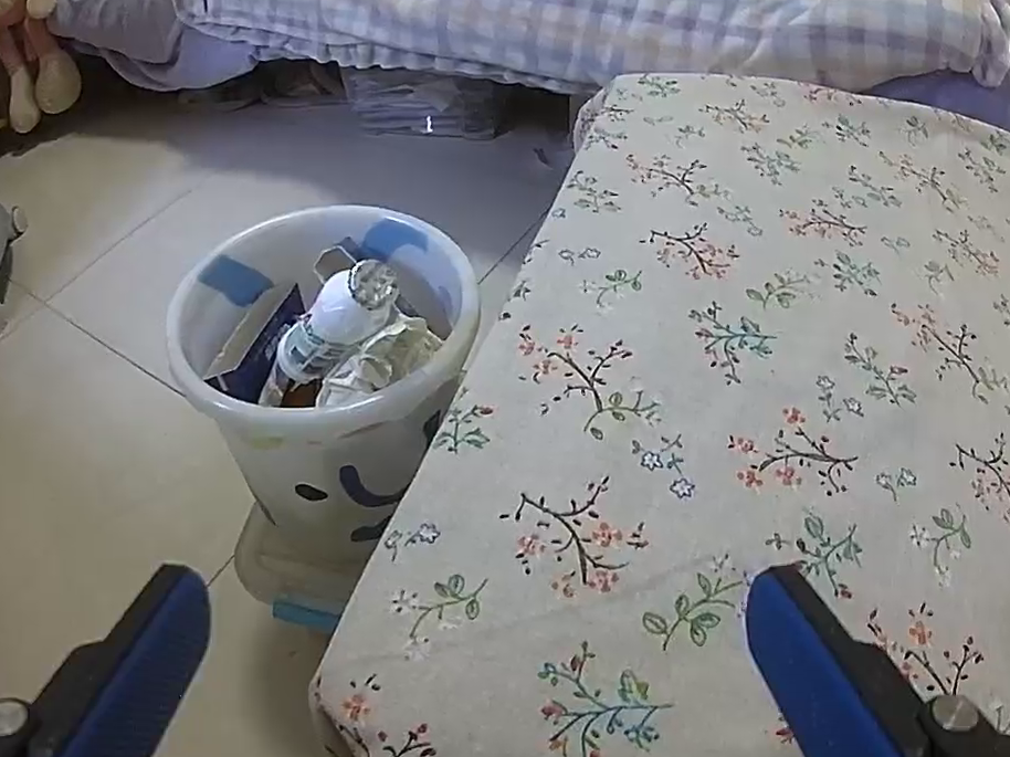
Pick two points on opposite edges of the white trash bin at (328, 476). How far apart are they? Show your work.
Actual size ≈ 19.5 cm
Edge pixels: (247, 479), (383, 208)
Apparent size = √((383 - 247)² + (479 - 208)²) = 303 px
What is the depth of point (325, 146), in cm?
113.5
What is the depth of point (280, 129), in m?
1.196
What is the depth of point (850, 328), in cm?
32.7
